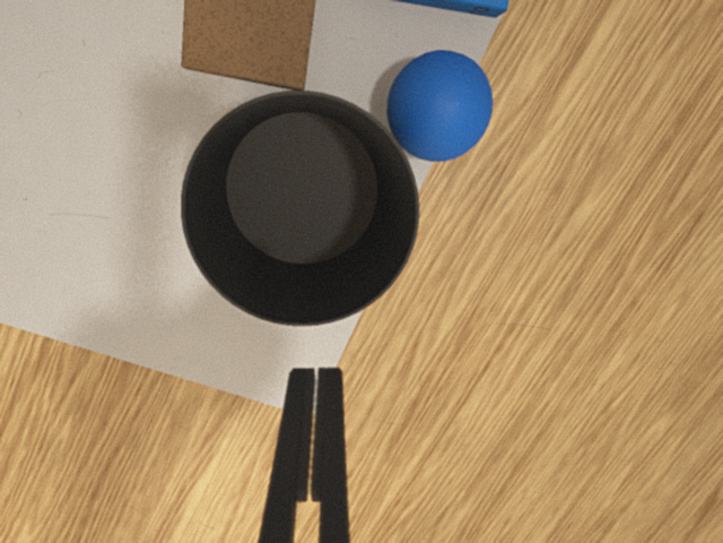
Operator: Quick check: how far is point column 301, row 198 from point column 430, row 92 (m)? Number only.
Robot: 0.088
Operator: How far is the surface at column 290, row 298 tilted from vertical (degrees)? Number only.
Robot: 1
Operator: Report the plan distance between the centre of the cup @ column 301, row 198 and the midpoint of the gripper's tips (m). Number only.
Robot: 0.031
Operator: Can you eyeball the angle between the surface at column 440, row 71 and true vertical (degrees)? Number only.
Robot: 53
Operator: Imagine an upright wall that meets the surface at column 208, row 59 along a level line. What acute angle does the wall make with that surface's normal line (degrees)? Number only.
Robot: 0
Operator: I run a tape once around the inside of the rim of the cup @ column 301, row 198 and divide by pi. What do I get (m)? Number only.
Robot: 0.084
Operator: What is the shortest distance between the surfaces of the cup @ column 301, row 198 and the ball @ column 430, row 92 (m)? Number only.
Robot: 0.011
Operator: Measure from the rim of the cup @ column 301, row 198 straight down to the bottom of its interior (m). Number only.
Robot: 0.081
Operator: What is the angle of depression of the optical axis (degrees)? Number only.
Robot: 72
